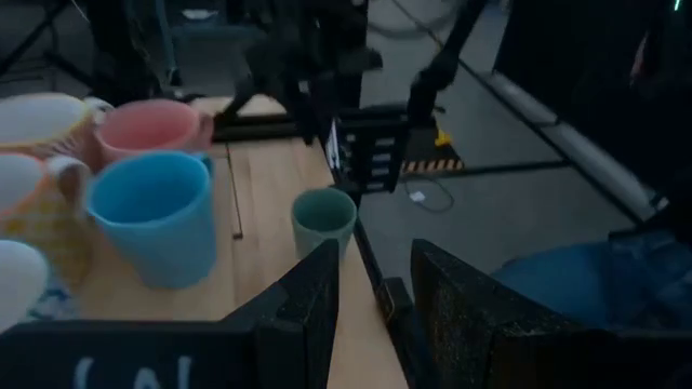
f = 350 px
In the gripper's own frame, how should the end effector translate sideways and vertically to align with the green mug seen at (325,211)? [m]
left: 0.044 metres / down: 0.138 metres

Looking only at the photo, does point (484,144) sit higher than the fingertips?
yes

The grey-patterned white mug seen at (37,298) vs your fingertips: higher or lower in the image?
lower

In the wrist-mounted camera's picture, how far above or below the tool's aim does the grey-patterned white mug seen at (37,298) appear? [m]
down: 0.063 metres

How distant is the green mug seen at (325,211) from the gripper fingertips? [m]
0.404 metres

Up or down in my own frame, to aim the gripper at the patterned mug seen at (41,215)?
down

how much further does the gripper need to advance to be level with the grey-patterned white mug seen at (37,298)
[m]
0.064 metres

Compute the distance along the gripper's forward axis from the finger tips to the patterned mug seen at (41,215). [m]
0.127 metres

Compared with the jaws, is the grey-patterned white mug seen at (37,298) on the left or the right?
left

